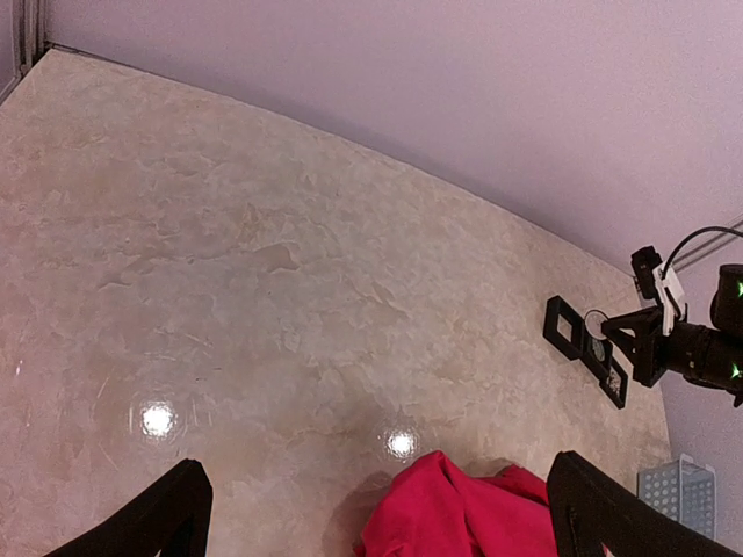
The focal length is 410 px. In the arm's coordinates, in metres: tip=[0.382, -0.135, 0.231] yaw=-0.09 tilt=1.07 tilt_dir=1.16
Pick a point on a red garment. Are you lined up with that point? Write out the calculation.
Red garment: pixel (437, 511)
Going straight down, the gripper lands at: (217, 484)
Gap right in the picture ≈ 0.128 m
Gap up in the picture ≈ -0.013 m
Picture right, in the arm's axes = (cos(yaw), sin(yaw)) = (cos(-0.09), sin(-0.09)) = (0.996, -0.090)
Picture up, in the arm's axes = (-sin(yaw), cos(yaw)) = (0.090, 0.996)
Move = gap right × picture right + gap up × picture up = 0.128 × (0.996, -0.090) + (-0.013) × (0.090, 0.996) = (0.126, -0.024) m
New position = tip + move = (0.382, -0.135) + (0.126, -0.024) = (0.508, -0.159) m
Length of the move = √(0.126² + (-0.024)²) = 0.128 m
Lined up (within 0.02 m)? 0.128 ≥ 0.02, so no
